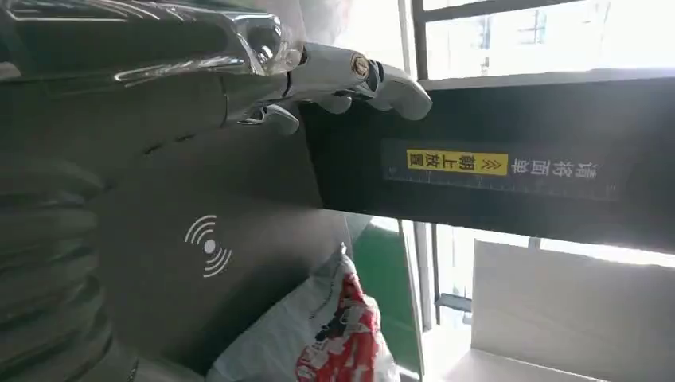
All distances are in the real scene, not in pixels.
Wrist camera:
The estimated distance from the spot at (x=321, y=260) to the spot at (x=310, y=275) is 3.0 cm.
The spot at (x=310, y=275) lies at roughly 47.4 cm from the camera.
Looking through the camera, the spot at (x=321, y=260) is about 49.4 cm away.
